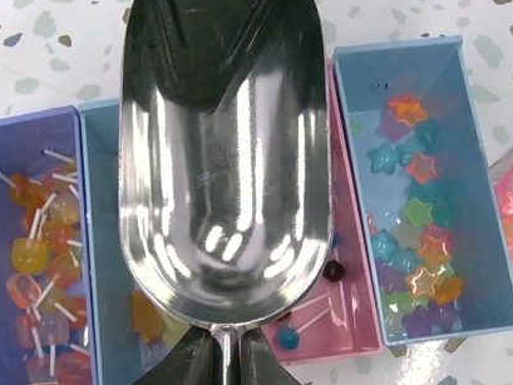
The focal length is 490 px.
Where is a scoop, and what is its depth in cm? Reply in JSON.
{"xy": [226, 183], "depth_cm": 13.4}
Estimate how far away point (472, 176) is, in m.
0.280
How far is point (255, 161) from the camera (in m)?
0.134
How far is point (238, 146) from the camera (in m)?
0.135
